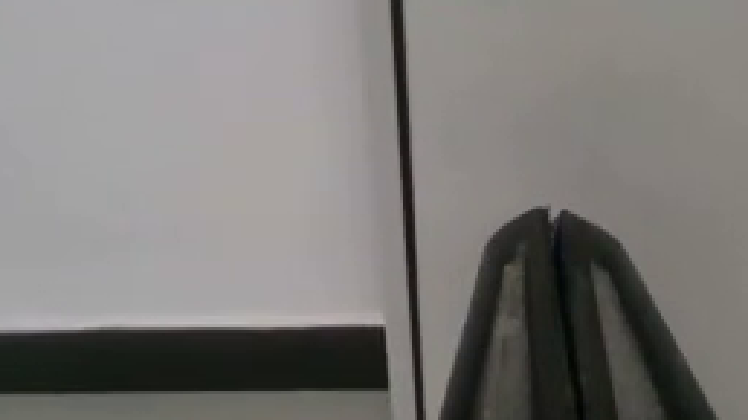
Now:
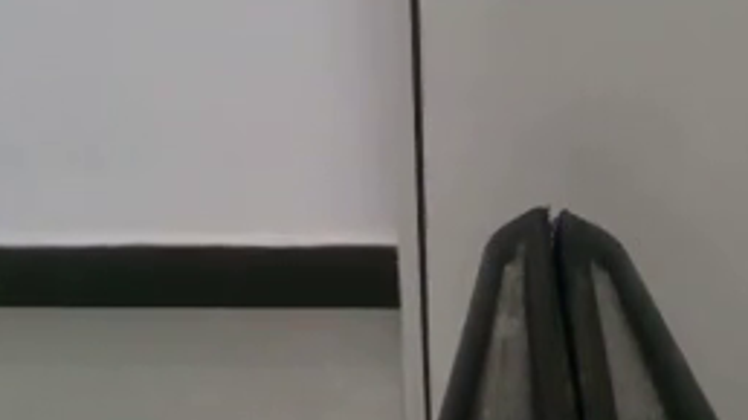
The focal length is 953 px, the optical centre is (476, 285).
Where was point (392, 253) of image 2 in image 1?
[391, 334]
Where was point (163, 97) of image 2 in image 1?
[131, 175]
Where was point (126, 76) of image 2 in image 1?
[88, 154]
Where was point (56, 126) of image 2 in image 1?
[13, 207]
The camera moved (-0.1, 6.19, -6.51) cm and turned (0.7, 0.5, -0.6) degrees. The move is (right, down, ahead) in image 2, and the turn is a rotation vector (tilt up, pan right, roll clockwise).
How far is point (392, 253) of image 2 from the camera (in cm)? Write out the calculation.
Match in image 1: (391, 334)
Lens distortion: small
Corrected for the turn = (391, 334) rotated by (-0.7, -0.5, 0.6) degrees = (382, 345)
Disparity in y = 345 - 253 = 92 px
Pixels from centre = 345 - 285 = 60 px
Depth = (focal length * move down - pixels from centre * move ahead) / disparity = (953 * 6.19 - 60 * (-6.51)) / 92 = (5899.07 - (-390.6)) / 92 = 6289.67 / 92 = 68.4 cm
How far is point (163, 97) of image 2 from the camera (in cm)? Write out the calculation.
Match in image 1: (131, 175)
Lens distortion: small
Corrected for the turn = (131, 175) rotated by (-0.7, -0.5, 0.6) degrees = (123, 183)
Disparity in y = 183 - 97 = 86 px
Pixels from centre = 183 - 285 = -102 px
Depth = (focal length * move down - pixels from centre * move ahead) / disparity = (953 * 6.19 - (-102) * (-6.51)) / 86 = (5899.07 - 664.02) / 86 = 5235.05 / 86 = 60.9 cm
